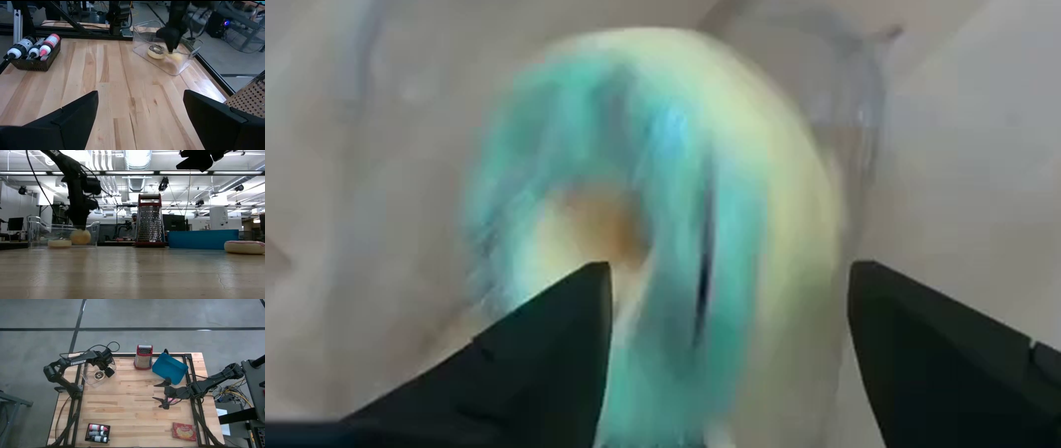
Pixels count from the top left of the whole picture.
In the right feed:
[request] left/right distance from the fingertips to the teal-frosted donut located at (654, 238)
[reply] Just about 1.5 centimeters left.
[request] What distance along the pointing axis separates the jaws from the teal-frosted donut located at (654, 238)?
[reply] 3.9 centimeters along the approach axis.
